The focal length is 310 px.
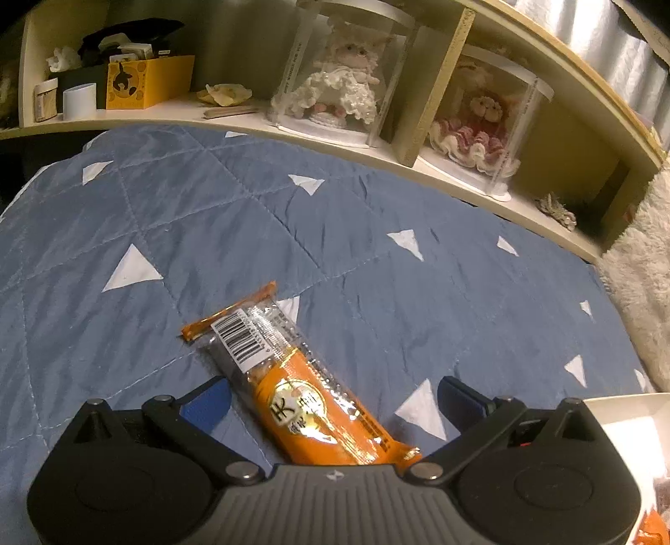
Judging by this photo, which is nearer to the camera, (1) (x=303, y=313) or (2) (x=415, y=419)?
(2) (x=415, y=419)

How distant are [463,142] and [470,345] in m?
0.355

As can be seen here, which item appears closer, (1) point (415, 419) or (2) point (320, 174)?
(1) point (415, 419)

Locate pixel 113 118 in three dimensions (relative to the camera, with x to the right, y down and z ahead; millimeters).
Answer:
(-341, -290, 328)

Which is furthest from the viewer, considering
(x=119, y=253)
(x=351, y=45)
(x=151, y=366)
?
(x=351, y=45)

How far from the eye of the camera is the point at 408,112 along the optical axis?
37.9 centimetres

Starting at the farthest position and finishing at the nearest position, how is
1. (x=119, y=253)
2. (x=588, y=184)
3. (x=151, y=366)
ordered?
(x=588, y=184), (x=119, y=253), (x=151, y=366)

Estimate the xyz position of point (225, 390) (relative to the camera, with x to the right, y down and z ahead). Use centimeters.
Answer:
(-4.8, 3.7, 13.0)

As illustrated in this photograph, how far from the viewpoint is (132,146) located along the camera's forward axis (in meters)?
0.265

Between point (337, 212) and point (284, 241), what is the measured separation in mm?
71

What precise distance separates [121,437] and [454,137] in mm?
524

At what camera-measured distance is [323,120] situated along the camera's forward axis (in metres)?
0.384

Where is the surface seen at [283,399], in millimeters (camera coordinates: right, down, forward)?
(-23, 42, 137)

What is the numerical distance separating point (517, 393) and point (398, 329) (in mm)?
116

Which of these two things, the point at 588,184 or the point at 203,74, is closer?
the point at 203,74

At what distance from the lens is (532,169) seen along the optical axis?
0.599 m

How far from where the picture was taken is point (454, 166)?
0.431 meters

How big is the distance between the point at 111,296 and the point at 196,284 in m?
0.057

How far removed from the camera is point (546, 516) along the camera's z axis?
0.127 ft

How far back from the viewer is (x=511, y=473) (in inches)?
2.11

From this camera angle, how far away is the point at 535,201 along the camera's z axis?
1.794ft

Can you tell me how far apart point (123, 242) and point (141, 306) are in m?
0.061

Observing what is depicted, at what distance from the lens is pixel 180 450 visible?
0.069m
